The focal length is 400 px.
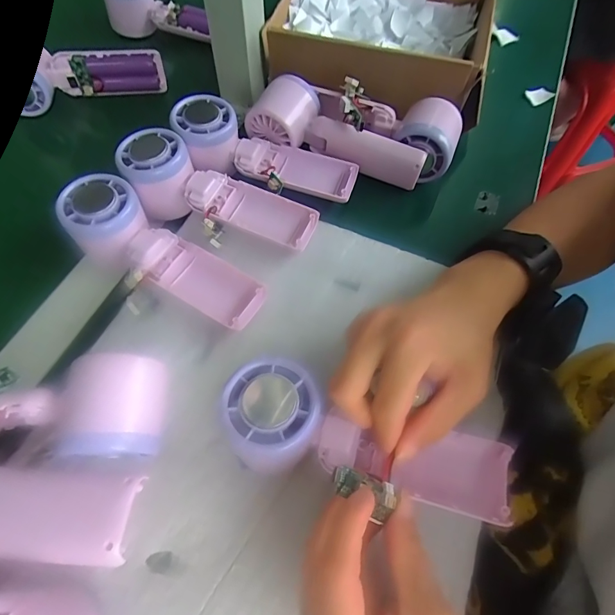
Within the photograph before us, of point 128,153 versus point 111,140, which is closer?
point 128,153

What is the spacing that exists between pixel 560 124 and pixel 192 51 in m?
1.25

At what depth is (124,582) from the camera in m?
0.22

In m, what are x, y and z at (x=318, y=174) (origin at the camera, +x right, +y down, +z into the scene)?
(0.011, -0.124, 0.376)

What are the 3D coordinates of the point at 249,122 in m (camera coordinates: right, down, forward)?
(-0.053, -0.169, 0.366)

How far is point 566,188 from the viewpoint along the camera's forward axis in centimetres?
32.4

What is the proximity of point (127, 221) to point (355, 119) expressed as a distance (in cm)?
20.2

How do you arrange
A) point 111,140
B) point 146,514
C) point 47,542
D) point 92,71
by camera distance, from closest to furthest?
point 47,542 < point 146,514 < point 92,71 < point 111,140

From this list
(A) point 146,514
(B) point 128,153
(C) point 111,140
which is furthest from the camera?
(C) point 111,140

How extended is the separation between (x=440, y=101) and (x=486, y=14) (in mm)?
332

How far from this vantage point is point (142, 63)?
415 millimetres

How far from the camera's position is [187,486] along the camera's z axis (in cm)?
24.8

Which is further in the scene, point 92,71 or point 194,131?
point 92,71

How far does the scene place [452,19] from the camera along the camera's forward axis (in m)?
0.48

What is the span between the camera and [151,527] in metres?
0.24

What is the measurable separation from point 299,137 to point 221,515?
0.31 m

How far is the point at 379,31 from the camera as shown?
0.45 metres

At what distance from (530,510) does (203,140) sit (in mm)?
381

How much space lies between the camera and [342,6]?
0.45 m

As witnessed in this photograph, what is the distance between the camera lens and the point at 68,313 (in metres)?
0.31

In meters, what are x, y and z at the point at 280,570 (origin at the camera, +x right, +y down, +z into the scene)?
(-0.015, 0.149, 0.227)

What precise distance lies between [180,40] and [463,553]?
0.60 m

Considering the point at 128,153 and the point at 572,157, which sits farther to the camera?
the point at 572,157
